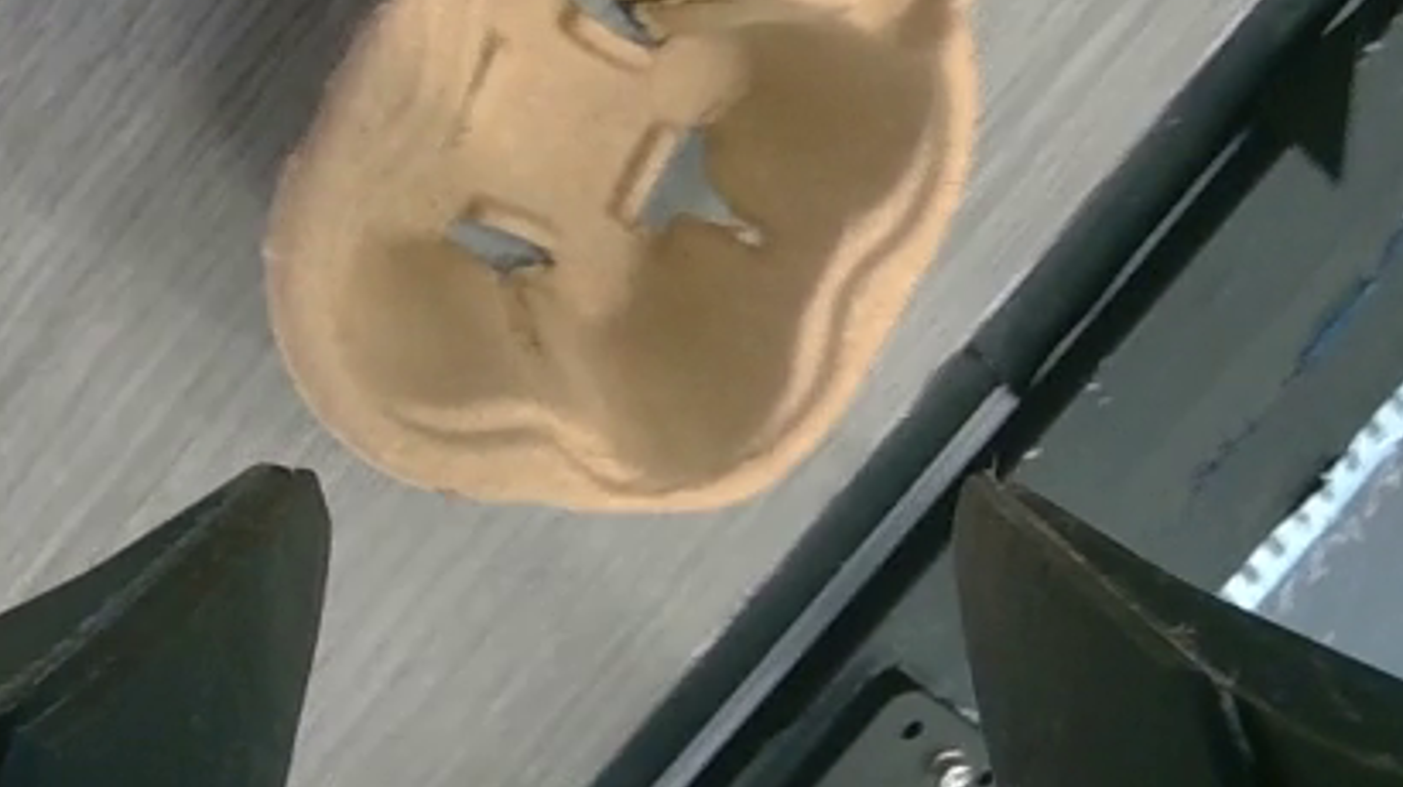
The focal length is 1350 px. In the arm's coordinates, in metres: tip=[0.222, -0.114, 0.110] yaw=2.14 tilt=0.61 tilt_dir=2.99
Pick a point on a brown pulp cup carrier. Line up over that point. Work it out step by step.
Brown pulp cup carrier: pixel (614, 207)
Where the gripper would land: (424, 254)
Offset right in the image ≈ 0.040 m
Offset up in the image ≈ -0.002 m
Image right, in the arm's axes = (cos(yaw), sin(yaw)) = (cos(2.14), sin(2.14)) = (-0.539, 0.842)
Image up, in the arm's axes = (-sin(yaw), cos(yaw)) = (-0.842, -0.539)
Move = offset right × image right + offset up × image up = 0.040 × (-0.539, 0.842) + (-0.002) × (-0.842, -0.539) = (-0.020, 0.035) m
Target = tip + move = (0.222, -0.114) + (-0.020, 0.035) = (0.202, -0.079) m
Distance to move = √((-0.020)² + 0.035²) = 0.040 m
Lined up before the move (within 0.02 m)? 0.040 ≥ 0.02, so no
